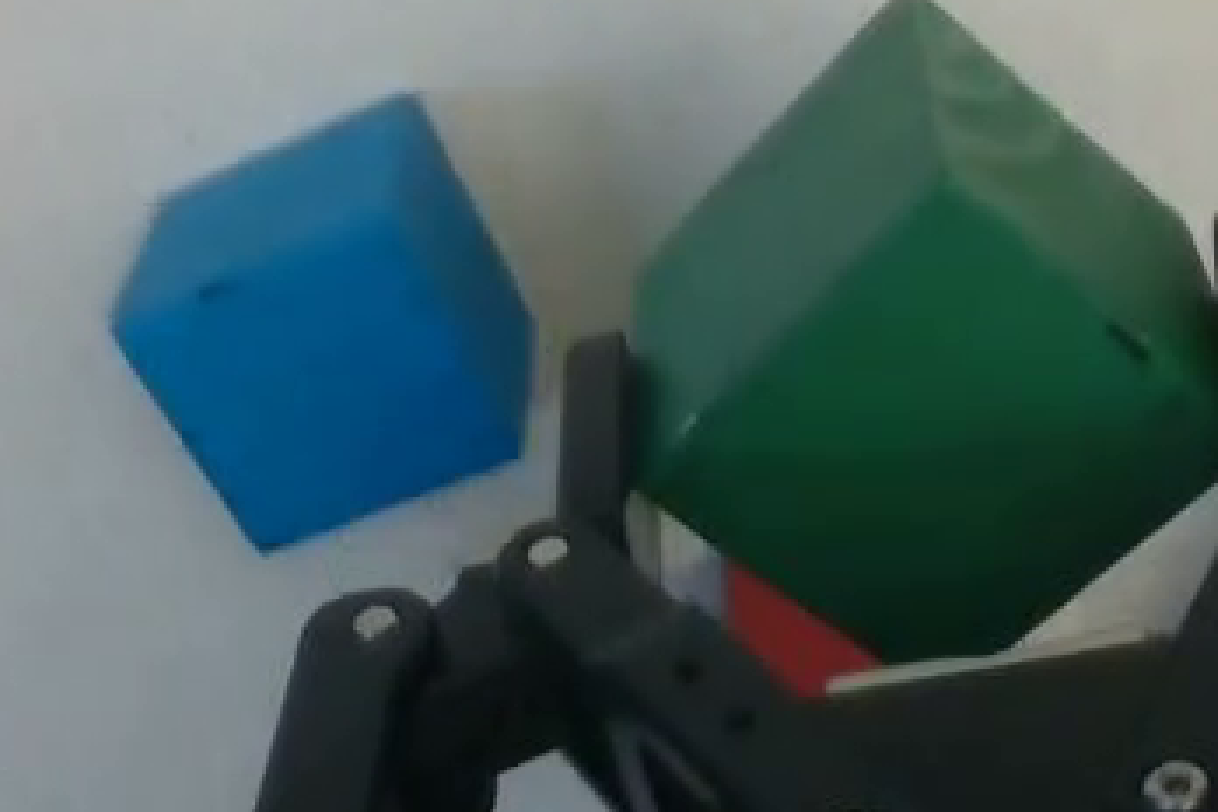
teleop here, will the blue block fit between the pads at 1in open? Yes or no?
no

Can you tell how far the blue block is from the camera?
13.0in

